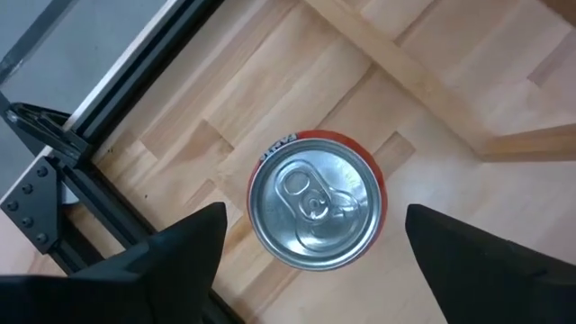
[INFO] EE-frame delta to the orange-red can at x=314, y=202 (centimetres; count right and up and forward as positive): [0.0, 0.0, 0.9]
